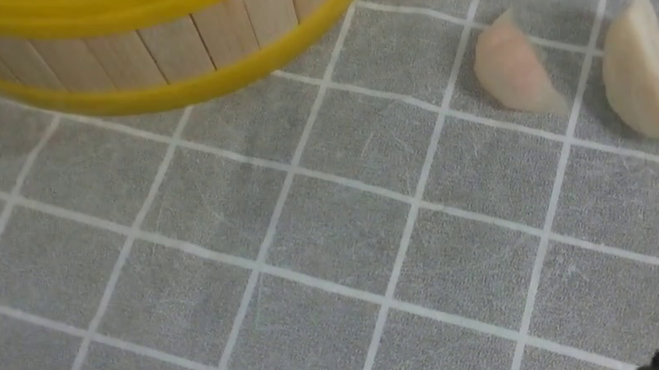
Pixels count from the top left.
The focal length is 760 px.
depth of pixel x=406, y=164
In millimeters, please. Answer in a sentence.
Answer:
I'd say 291 mm.
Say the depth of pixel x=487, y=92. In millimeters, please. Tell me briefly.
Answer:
Roughly 301 mm.
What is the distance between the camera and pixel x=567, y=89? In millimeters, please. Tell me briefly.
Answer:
Approximately 297 mm.
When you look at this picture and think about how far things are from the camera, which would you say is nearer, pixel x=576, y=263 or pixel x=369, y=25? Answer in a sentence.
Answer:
I'd say pixel x=576, y=263.
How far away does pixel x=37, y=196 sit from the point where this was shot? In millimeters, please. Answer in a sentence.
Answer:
Pixel x=37, y=196 sits about 301 mm away.
